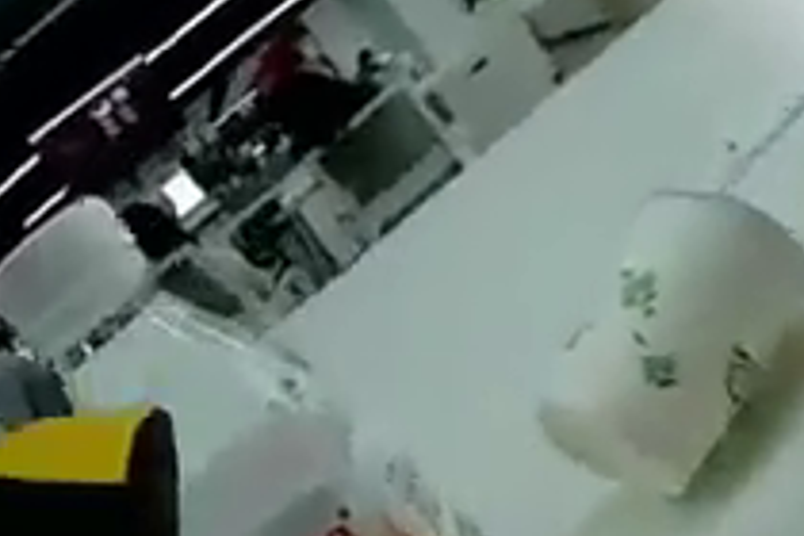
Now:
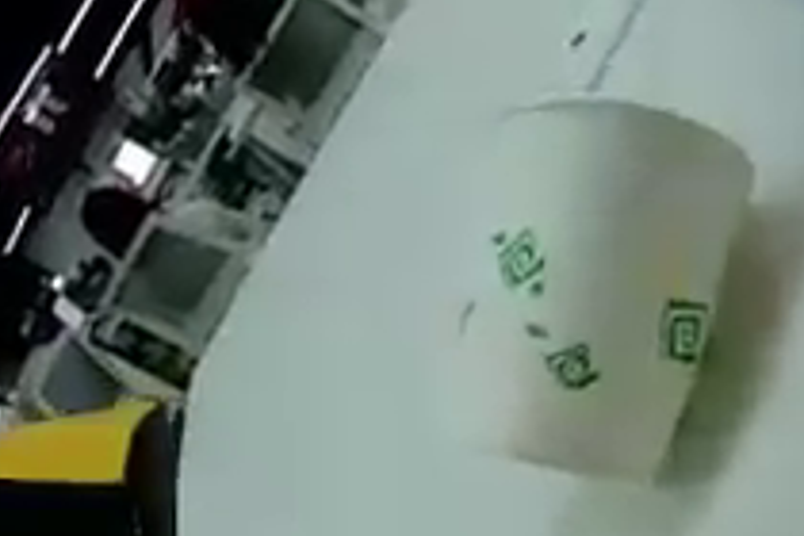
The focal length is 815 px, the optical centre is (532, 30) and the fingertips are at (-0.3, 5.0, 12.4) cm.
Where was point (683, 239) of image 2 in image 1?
[759, 313]
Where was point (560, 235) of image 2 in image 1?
[677, 279]
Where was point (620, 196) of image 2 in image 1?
[731, 264]
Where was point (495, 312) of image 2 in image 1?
[607, 326]
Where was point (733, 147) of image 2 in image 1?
out of view
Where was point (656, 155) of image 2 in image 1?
[753, 246]
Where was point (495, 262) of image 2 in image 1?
[619, 290]
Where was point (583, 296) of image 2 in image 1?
[683, 325]
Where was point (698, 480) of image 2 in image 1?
[711, 503]
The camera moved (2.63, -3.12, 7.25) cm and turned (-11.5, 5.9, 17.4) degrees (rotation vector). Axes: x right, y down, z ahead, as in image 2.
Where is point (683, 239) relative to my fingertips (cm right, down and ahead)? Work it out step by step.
Same point in image 1: (759, 313)
Lens distortion: large, but it has little effect on this depth
With the camera's turn undone = (759, 313) rotated by (11.5, -5.9, -17.4) degrees = (710, 75)
Disparity in y = 75 - 239 = -164 px
Pixels from centre = 75 - 30 = 45 px
Depth = (focal length * move down - pixels from centre * move ahead) / disparity = (815 * (-3.12) - 45 * 7.25) / (-164) = (-2542.8 - 326.25) / (-164) = -2869.05 / (-164) = 17.5 cm
Right of the camera ≈ 3.4 cm
Down from the camera ≈ 4.6 cm
Offset = (right, down, depth) - fingertips = (3.4, 4.6, 17.5) - (-0.3, 5.0, 12.4) = (3.7, -0.4, 5.1) cm
Between the fingers? no
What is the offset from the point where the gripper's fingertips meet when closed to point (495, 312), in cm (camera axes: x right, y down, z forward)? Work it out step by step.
Same point in image 1: (607, 326)
Lens distortion: small
With the camera's turn undone = (607, 326) rotated by (11.5, -5.9, -17.4) degrees = (579, 131)
Disparity in y = 131 - 312 = -181 px
Pixels from centre = 131 - 30 = 101 px
Depth = (focal length * move down - pixels from centre * move ahead) / disparity = (815 * (-3.12) - 101 * 7.25) / (-181) = (-2542.8 - 732.25) / (-181) = -3275.05 / (-181) = 18.1 cm
Right of the camera ≈ -0.9 cm
Down from the camera ≈ 6.5 cm
Offset = (right, down, depth) - fingertips = (-0.9, 6.5, 18.1) - (-0.3, 5.0, 12.4) = (-0.6, 1.5, 5.7) cm
Between the fingers? no
